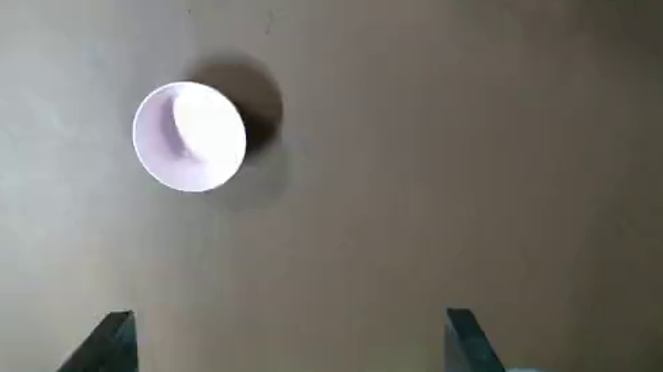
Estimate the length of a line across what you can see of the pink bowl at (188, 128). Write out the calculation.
Real size ≈ 11.8 cm
Opposite edges: (188, 82), (188, 190)
Size in the image = 190 - 82 = 108 px
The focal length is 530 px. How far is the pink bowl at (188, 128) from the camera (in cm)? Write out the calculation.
Depth = focal length × real size / size in the image = 530 × 11.8 / 108 = 57.9 cm
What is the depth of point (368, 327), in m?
0.661
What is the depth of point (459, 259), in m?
0.631
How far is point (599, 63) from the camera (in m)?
0.560
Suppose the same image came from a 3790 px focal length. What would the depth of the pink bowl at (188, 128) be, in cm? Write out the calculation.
Depth = focal length × real size / size in the image = 3790 × 11.8 / 108 = 414.1 cm
